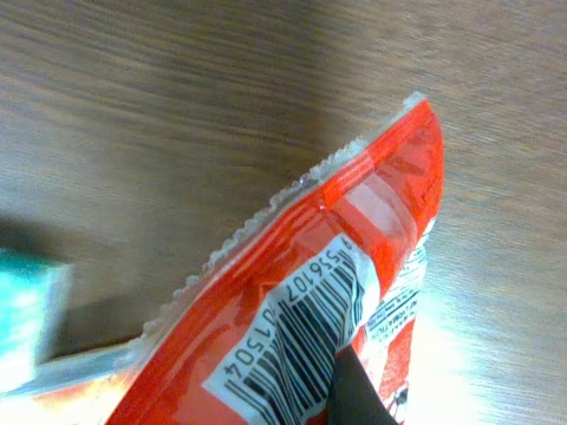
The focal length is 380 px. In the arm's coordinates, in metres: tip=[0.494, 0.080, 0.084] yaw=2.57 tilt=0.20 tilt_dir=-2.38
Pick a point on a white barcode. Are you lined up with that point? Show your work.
White barcode: at (288, 342)
Going straight down, the gripper lands at: (276, 242)
Gap right in the image ≈ 0.000 m
Gap up in the image ≈ 0.014 m, after correcting for the viewing angle (in raw pixels, the point is below the landing spot)
Image right, in the arm's axes = (cos(yaw), sin(yaw)) = (cos(2.57), sin(2.57)) = (-0.841, 0.541)
Image up, in the arm's axes = (-sin(yaw), cos(yaw)) = (-0.541, -0.841)
Move = gap right * image right + gap up * image up = 0.000 * (-0.841, 0.541) + 0.014 * (-0.541, -0.841) = (-0.008, -0.012) m
New position = tip + move = (0.494, 0.080) + (-0.008, -0.012) = (0.486, 0.068) m
Length of the move = sqrt((-0.008)^2 + (-0.012)^2) = 0.014 m
Lined up (within 0.02 m)? 0.014 < 0.02, so yes
